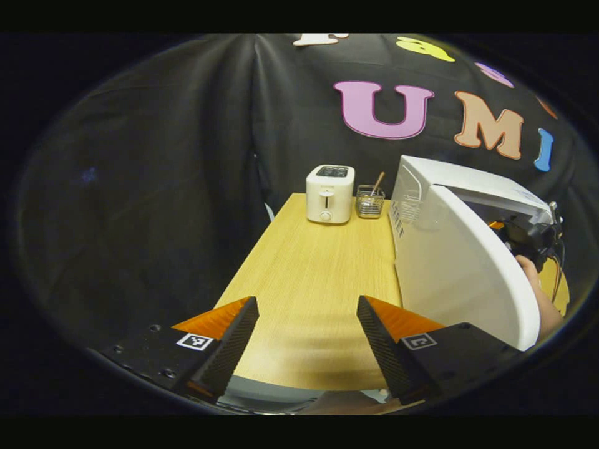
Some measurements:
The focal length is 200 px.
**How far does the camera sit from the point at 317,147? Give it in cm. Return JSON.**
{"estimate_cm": 64.9}

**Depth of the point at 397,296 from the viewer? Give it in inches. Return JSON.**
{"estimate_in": 13.0}

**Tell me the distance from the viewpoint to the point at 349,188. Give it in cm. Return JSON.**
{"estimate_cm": 50.0}

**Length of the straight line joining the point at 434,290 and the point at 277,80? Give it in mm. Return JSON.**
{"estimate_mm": 774}

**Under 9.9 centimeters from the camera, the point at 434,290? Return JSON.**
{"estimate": false}

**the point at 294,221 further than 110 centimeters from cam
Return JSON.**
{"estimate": false}

